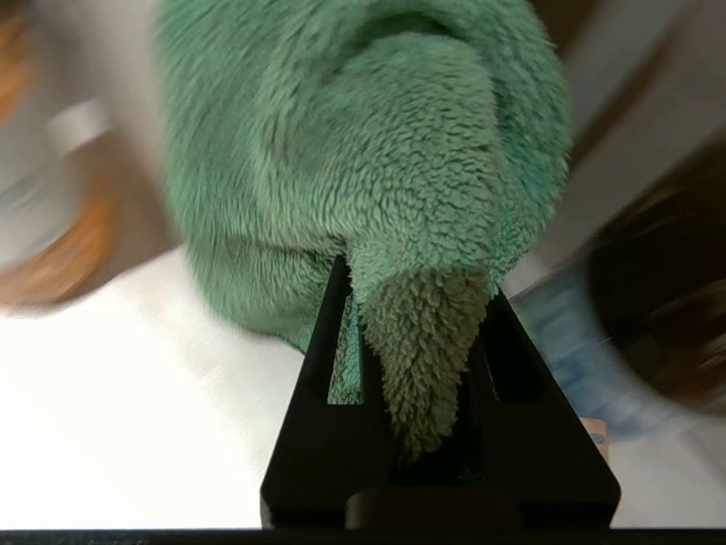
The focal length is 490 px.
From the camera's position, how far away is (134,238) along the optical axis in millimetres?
215

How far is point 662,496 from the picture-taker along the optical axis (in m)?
0.213

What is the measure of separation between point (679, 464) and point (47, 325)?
0.932 feet

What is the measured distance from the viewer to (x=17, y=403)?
184mm

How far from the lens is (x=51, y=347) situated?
19.5cm

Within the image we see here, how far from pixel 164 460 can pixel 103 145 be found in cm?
11.9

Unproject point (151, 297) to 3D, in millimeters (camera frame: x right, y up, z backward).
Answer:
(-91, -11, -212)

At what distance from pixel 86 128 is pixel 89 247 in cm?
5.0

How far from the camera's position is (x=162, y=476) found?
0.181 metres

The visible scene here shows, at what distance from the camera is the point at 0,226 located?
15.1 cm

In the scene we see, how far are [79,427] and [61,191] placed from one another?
8.8cm

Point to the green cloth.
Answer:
(371, 151)

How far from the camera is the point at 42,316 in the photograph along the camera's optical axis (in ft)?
0.653

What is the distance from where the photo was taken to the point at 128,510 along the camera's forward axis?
17.5cm

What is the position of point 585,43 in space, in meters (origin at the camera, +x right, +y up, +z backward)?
(0.066, 0.068, -0.142)

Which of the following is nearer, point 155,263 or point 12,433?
point 12,433
